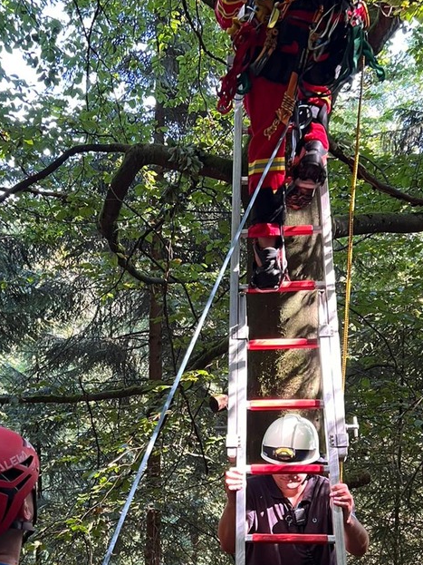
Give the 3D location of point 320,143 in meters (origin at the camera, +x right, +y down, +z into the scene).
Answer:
(0.64, -0.80, 3.96)

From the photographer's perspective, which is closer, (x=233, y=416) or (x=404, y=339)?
(x=233, y=416)

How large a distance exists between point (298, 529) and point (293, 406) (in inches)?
26.2

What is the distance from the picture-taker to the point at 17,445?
1.66 meters

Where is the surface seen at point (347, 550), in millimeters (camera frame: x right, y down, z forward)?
(690, 1352, 3070)

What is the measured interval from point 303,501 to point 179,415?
3.25 meters

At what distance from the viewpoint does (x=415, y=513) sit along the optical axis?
7086 millimetres

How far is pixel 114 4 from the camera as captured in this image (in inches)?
316

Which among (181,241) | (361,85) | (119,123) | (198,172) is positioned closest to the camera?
(361,85)

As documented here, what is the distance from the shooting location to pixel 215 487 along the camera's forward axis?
9.02 metres

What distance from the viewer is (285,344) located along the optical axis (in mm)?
3650

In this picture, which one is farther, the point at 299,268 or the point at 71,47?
the point at 71,47

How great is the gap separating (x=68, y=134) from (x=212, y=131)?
2123mm

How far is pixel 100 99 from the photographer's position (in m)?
7.79

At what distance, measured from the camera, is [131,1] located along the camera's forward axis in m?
8.35

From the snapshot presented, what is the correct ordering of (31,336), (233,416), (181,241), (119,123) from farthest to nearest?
1. (31,336)
2. (119,123)
3. (181,241)
4. (233,416)

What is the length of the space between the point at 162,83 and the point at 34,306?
463 cm

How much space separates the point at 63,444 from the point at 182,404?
2.35 metres

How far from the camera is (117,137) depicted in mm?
7917

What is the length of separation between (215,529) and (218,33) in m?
7.10

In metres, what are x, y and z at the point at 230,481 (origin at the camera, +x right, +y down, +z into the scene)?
(0.09, 0.98, 3.01)

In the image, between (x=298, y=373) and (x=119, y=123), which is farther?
(x=119, y=123)

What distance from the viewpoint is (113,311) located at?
12.1 meters
